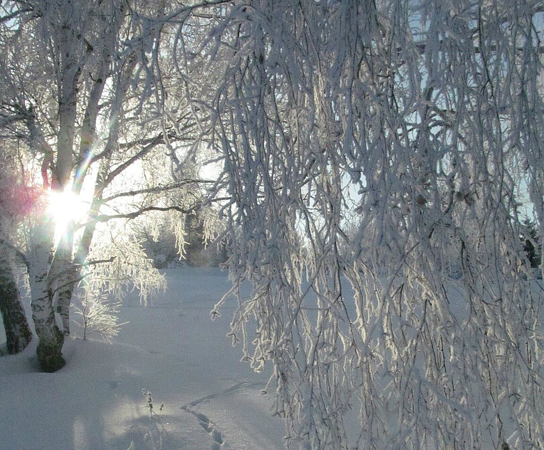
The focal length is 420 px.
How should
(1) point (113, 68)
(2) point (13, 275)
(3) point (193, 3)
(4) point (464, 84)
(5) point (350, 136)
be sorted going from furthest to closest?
(2) point (13, 275) > (3) point (193, 3) > (1) point (113, 68) > (4) point (464, 84) > (5) point (350, 136)

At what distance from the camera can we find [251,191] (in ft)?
5.01

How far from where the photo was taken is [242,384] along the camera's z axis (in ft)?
15.7

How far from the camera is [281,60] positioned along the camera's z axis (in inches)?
59.9

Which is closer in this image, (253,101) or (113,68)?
(253,101)

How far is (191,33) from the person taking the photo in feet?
10.8

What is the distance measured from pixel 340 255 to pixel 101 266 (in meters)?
5.73

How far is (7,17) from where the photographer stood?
366 cm

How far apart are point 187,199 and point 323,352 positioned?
15.1 ft

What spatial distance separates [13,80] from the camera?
387cm

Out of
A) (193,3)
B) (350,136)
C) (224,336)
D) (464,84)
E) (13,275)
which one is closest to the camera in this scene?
(350,136)

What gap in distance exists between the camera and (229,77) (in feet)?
5.26

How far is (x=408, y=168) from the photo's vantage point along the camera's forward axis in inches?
56.8

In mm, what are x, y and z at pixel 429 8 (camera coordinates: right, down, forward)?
(572, -786, 1532)

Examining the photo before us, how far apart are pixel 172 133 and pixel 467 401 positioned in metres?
4.47

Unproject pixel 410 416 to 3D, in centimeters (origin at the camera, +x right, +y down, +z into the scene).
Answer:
(51, 70, 155)

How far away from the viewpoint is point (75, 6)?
2627 mm

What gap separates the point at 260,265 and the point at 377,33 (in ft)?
3.29

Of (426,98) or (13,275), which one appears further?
(13,275)

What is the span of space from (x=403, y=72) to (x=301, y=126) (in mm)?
508

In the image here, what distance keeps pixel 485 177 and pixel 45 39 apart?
2.82m

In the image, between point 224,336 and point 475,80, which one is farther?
point 224,336

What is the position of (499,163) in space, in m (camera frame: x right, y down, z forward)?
(0.87, -0.24, 1.62)
